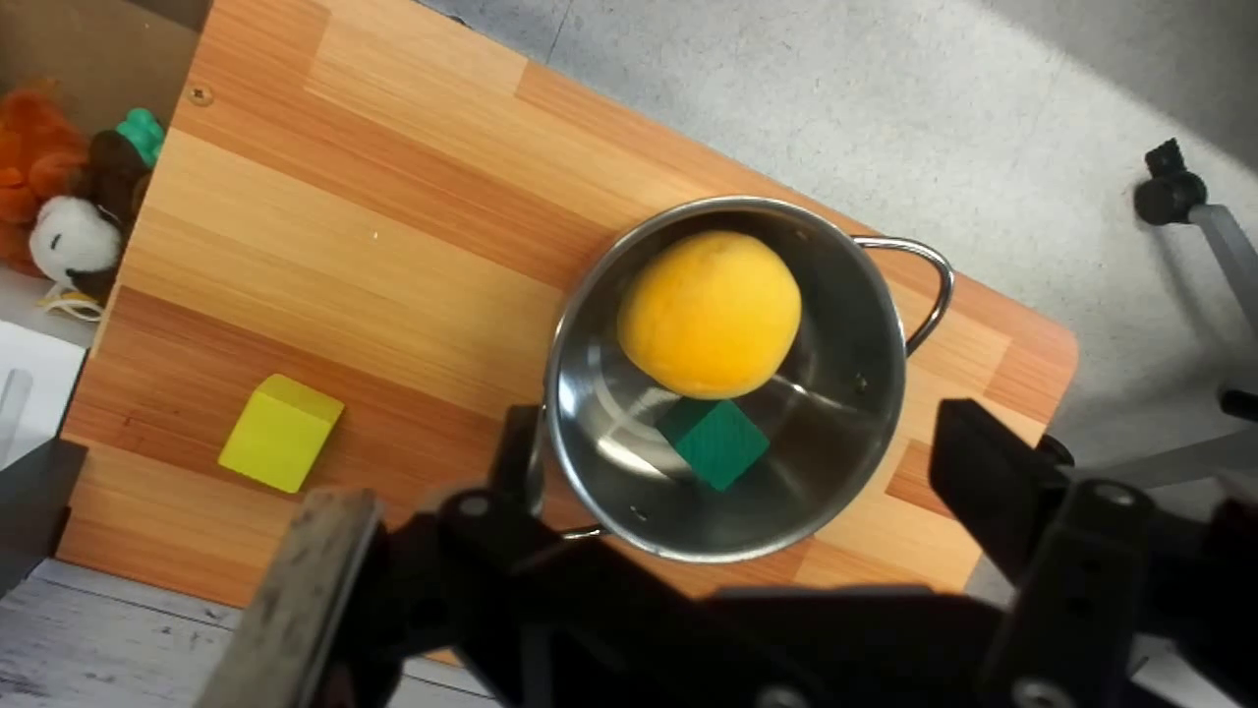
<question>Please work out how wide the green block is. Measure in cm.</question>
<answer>3.9</answer>
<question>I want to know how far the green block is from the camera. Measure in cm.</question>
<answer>28.5</answer>
